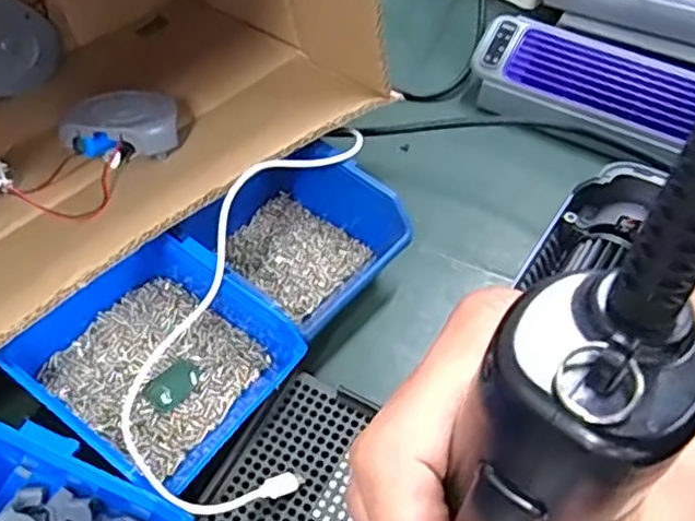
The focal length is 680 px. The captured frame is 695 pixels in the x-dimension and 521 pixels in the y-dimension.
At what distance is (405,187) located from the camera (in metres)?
0.516

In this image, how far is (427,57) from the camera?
0.605 metres

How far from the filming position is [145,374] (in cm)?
39.8

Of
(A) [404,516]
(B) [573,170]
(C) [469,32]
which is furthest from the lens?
(C) [469,32]

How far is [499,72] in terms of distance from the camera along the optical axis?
542 millimetres

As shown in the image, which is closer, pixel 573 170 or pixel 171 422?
pixel 171 422

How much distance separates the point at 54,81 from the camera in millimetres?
564

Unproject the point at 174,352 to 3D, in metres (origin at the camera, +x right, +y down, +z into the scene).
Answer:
(-0.104, 0.055, 0.408)

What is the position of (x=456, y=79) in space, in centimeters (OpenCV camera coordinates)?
(9.1, -15.1, 57.6)

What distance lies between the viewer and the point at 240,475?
0.376 metres

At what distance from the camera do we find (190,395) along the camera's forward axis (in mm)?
399

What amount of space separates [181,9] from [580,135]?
1.179ft

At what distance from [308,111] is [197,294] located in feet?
0.466

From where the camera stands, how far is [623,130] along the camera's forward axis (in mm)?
517

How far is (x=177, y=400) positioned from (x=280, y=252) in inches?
4.76

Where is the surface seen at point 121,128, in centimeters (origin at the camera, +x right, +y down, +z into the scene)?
(-14.4, -8.5, 43.3)

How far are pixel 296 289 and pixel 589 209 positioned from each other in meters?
0.192

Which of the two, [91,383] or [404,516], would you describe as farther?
[91,383]

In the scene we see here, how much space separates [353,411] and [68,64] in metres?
0.394

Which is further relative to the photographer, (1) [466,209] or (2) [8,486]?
(1) [466,209]

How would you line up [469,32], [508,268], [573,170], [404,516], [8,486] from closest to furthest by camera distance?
[404,516]
[8,486]
[508,268]
[573,170]
[469,32]

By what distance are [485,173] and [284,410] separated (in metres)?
0.249

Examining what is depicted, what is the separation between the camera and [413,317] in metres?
0.446
